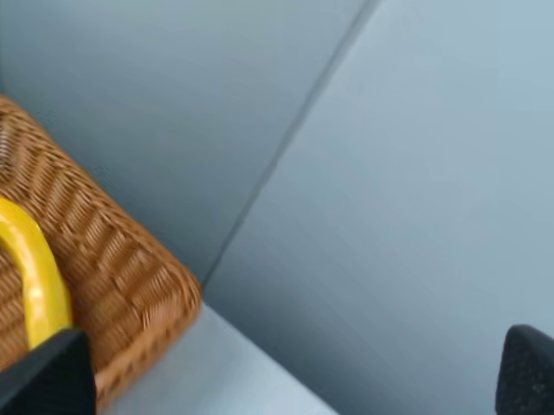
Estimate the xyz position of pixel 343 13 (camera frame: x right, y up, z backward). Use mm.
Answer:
(48, 145, -393)

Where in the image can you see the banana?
(35, 277)

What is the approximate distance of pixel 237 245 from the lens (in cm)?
59.8

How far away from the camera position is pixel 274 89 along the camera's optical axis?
46.4 cm

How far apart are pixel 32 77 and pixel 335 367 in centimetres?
50.0

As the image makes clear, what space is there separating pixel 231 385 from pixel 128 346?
11.4 cm

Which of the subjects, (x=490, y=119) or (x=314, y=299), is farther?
(x=314, y=299)

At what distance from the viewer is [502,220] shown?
41.0 cm

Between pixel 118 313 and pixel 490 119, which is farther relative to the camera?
pixel 118 313

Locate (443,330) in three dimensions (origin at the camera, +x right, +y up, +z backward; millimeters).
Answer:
(155, -115, -500)

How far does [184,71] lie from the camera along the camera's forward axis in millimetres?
508

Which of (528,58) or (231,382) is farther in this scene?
(231,382)

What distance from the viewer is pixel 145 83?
1.788 feet

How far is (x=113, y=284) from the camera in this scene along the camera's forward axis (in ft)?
1.61

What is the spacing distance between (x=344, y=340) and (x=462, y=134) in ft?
0.93

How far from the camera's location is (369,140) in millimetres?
441

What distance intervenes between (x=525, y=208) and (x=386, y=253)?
132 mm

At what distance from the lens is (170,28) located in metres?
0.49
